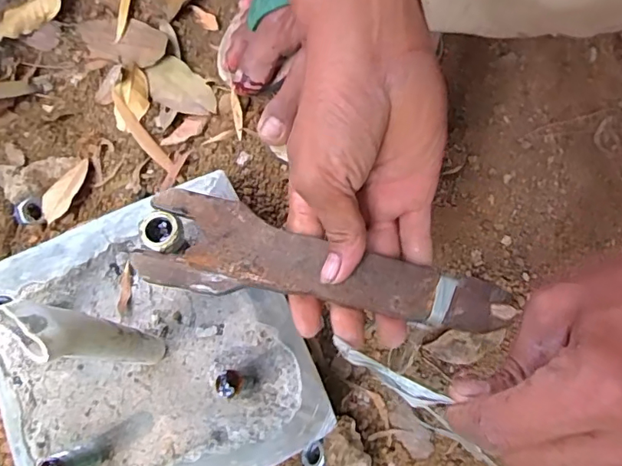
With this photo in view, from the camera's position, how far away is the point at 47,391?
0.33 meters

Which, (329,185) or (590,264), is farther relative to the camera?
(590,264)

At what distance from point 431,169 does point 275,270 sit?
0.336 feet

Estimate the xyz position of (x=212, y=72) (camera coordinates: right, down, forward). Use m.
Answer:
(-0.090, -0.147, 0.462)

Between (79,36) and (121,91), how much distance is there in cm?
8.9

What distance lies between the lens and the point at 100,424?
1.074ft

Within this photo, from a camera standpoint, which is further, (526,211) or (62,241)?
(526,211)

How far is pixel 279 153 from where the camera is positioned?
0.43 meters

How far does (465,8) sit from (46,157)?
37.2 centimetres

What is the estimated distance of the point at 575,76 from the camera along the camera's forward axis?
441mm

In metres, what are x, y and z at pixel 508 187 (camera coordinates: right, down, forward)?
(0.168, -0.039, 0.429)

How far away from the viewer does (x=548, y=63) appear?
0.45 meters

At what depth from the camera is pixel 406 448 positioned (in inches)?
15.70

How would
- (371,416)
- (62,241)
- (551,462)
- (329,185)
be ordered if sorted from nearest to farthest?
(551,462) → (329,185) → (62,241) → (371,416)

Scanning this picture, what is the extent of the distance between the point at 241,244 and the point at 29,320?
0.407 feet

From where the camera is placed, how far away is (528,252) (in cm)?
42.0

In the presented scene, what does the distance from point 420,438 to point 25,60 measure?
1.641ft

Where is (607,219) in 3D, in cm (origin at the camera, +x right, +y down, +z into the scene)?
(25.1, -1.1, 42.5)

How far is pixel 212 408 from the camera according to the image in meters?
0.33

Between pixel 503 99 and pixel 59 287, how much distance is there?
392 mm

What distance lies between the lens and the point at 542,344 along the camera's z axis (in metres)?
0.21

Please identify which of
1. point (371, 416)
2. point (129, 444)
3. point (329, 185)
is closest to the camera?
point (329, 185)

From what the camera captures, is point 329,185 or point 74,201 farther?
point 74,201
